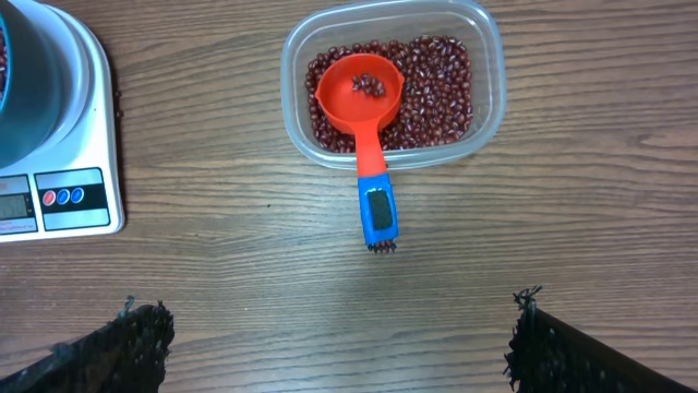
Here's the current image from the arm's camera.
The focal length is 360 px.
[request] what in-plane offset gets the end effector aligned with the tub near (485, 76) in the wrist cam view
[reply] Move 0.102 m right and 0.042 m up.
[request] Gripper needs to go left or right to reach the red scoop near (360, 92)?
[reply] Confirmed: right.
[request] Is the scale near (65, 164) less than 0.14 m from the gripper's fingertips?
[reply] No.
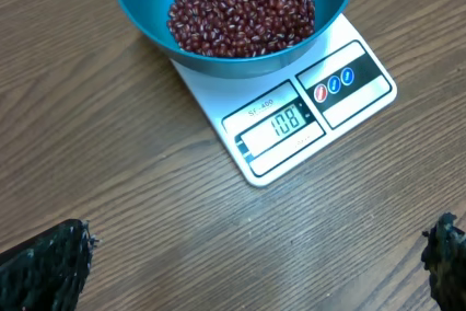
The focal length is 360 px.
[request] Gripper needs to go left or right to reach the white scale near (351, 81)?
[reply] Confirmed: right.
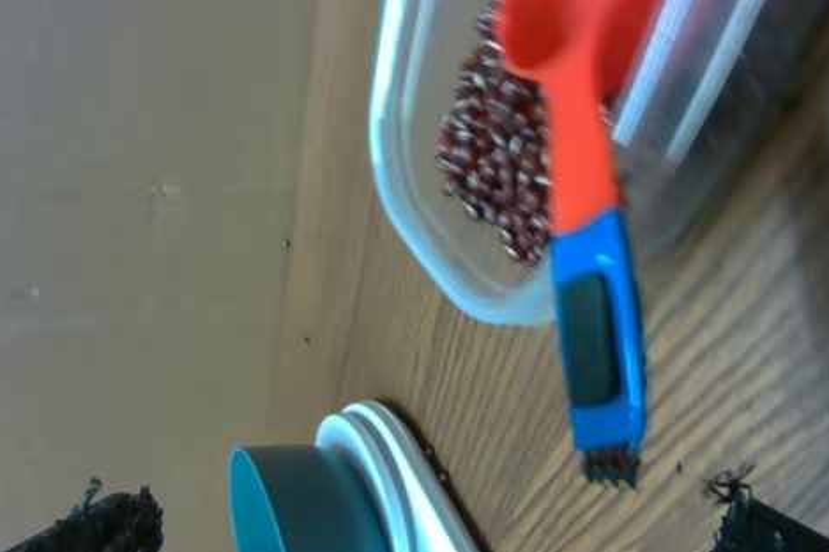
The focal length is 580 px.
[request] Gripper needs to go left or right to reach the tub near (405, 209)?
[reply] Confirmed: left.
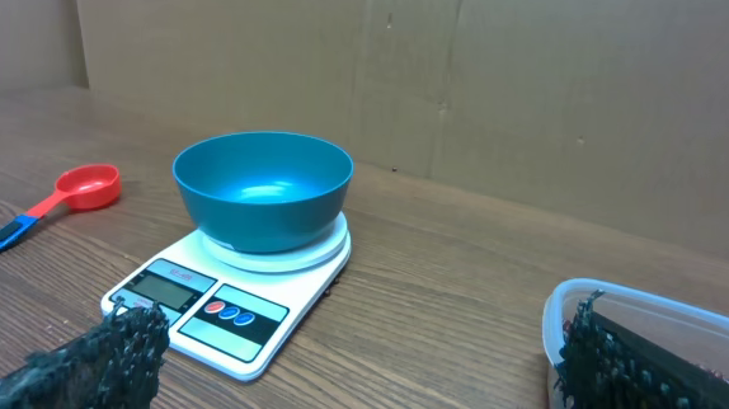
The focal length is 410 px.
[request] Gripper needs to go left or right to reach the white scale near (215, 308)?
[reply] Confirmed: left.
